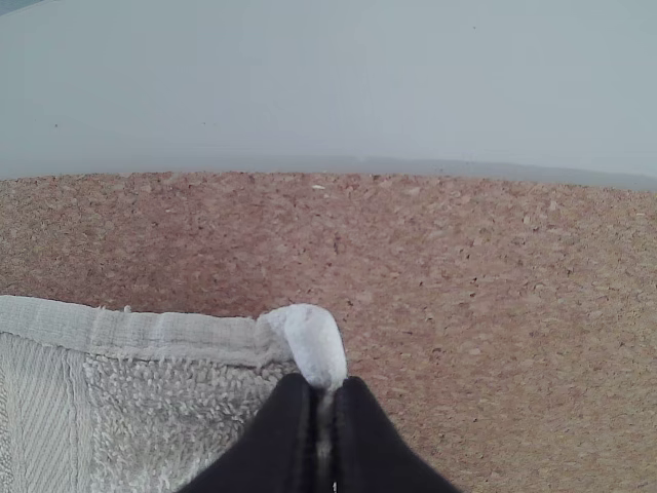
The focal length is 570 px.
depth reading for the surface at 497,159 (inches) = 4.3
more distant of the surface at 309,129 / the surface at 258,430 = surface at 309,129
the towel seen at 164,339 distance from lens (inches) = 4.2
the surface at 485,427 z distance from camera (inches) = 4.0
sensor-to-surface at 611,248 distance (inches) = 4.0
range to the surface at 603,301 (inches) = 4.0
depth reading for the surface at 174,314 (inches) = 4.3
